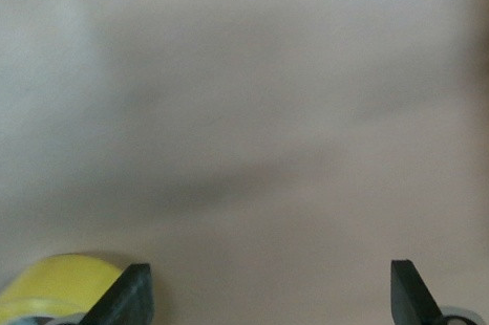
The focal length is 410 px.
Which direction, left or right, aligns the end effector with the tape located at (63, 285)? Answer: Left
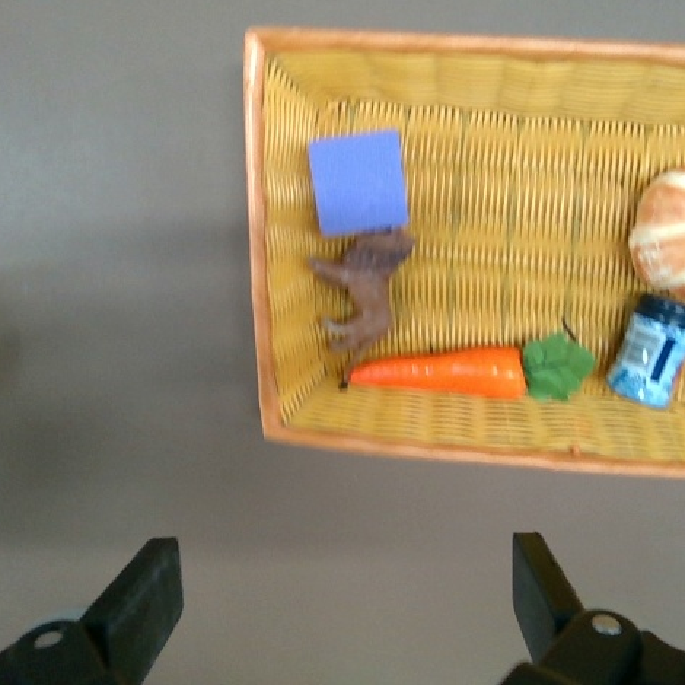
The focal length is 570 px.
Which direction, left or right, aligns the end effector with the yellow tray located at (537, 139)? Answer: Right
